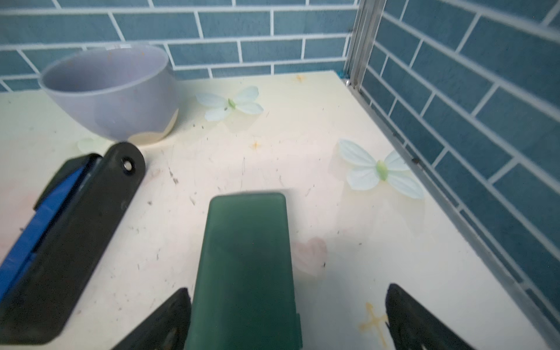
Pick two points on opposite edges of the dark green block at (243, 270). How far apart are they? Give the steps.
Real span ≈ 6.7 cm
Endpoints: (197, 270), (292, 270)
Apparent span = 292 - 197 = 95 px
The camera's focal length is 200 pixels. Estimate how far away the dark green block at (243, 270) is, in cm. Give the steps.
Distance = focal length × real span / apparent span = 200 × 6.7 / 95 = 14.1 cm
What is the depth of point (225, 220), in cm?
16.4
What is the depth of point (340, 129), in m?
0.29
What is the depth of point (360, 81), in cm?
42.5
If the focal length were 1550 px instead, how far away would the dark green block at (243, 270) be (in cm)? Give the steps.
Distance = focal length × real span / apparent span = 1550 × 6.7 / 95 = 109.3 cm
